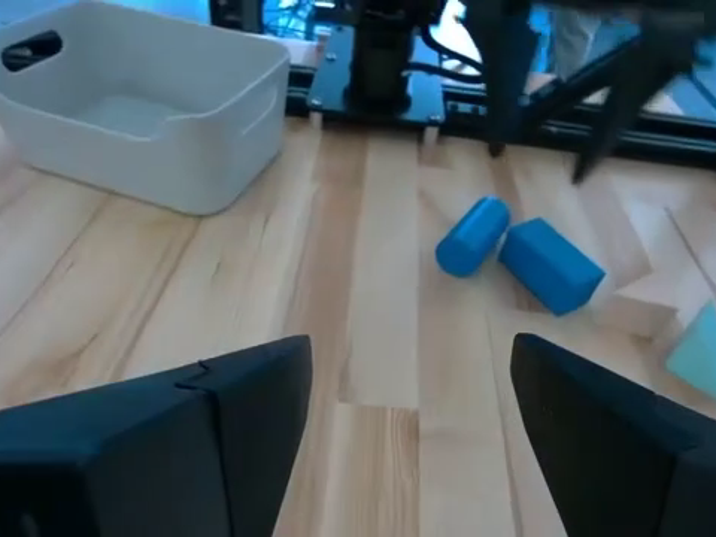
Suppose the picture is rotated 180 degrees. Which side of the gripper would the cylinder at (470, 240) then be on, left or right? left
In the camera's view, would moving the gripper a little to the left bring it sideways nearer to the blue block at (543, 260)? no
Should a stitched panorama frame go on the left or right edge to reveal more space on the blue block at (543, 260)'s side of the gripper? right
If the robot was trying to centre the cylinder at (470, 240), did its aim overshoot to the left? yes
